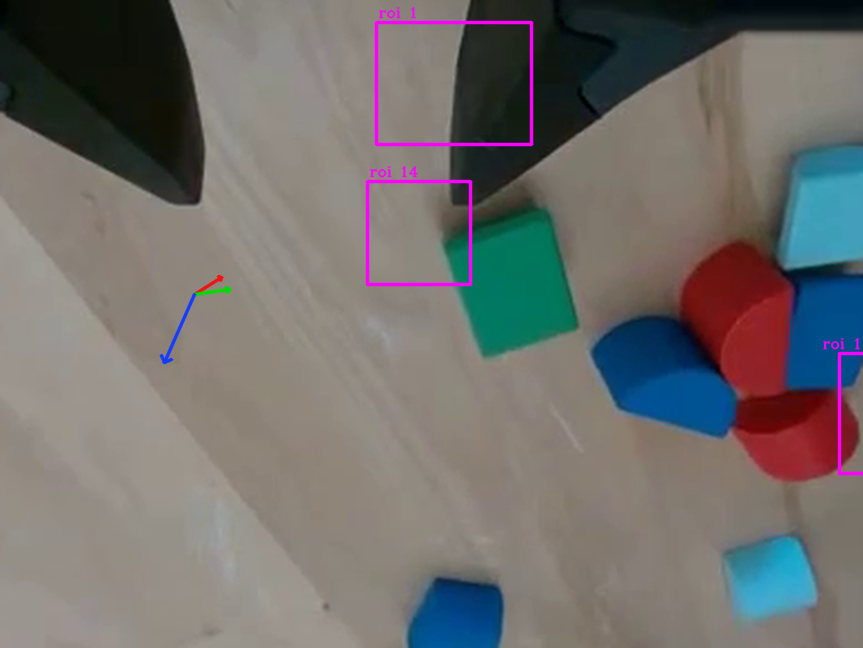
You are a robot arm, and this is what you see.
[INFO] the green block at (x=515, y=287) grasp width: 0.030 metres
